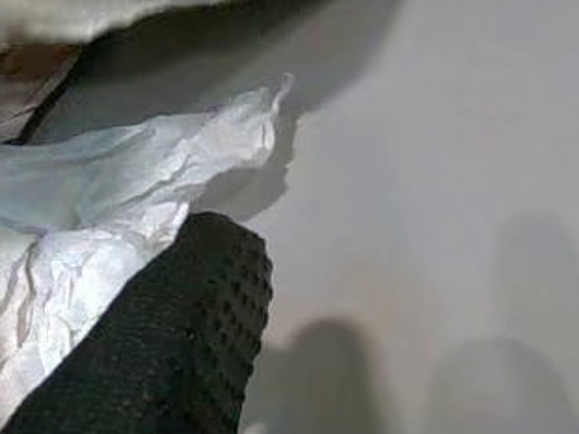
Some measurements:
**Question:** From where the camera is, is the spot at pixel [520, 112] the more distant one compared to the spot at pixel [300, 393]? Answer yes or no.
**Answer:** yes

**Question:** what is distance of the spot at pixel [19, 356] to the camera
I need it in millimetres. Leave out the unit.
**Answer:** 123

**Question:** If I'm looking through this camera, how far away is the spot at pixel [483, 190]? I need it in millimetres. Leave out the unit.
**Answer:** 139

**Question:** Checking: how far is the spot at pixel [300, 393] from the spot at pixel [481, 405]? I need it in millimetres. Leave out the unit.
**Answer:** 27

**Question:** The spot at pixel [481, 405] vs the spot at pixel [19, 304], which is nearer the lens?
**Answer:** spot at pixel [481, 405]

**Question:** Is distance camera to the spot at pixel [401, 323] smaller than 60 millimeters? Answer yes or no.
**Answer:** no

